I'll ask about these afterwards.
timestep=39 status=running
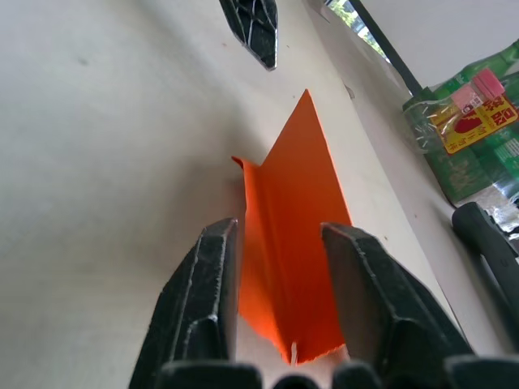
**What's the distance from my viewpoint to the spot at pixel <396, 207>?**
About 0.288 metres

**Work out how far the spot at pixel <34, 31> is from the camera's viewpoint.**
About 0.132 metres

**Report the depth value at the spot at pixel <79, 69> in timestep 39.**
About 0.136 metres

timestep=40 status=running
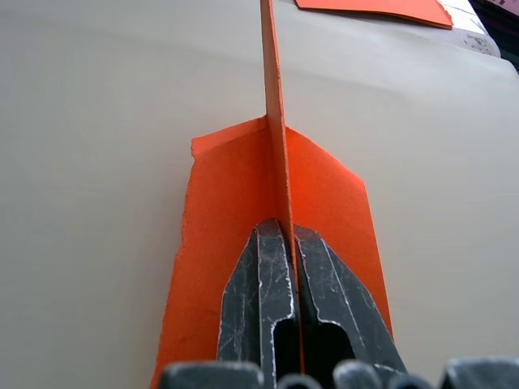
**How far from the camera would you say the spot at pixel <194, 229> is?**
About 0.105 metres

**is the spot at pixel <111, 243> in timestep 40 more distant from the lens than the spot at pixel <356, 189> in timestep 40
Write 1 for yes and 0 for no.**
0

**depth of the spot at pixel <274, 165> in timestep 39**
About 0.166 metres

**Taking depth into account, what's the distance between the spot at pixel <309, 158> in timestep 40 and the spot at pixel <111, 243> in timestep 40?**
About 0.081 metres

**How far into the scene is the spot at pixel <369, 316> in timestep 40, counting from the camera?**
About 0.060 metres

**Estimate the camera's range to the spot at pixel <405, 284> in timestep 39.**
About 0.068 metres

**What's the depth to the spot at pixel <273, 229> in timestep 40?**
About 0.090 metres

